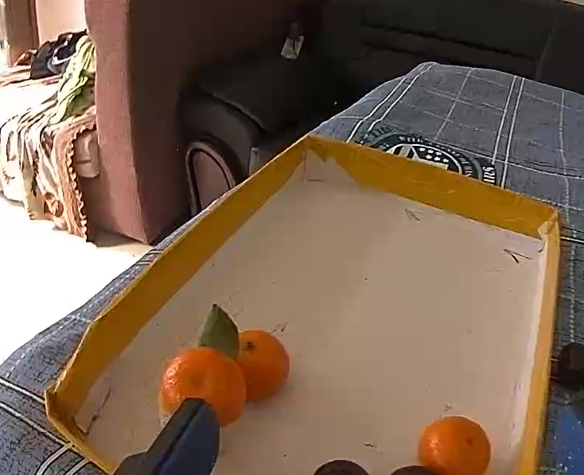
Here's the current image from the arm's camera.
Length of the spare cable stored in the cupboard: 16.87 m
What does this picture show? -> Three orange citrus fruits, one with a green leaf beside it, lie in a shallow box with yellow sides and a pale base, with a dark sofa in the background.
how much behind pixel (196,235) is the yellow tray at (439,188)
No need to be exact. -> 74 mm
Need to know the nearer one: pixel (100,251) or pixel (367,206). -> pixel (367,206)
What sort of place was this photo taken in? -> It looks like a living room.
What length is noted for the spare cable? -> 16.87 m
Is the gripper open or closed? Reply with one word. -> Open
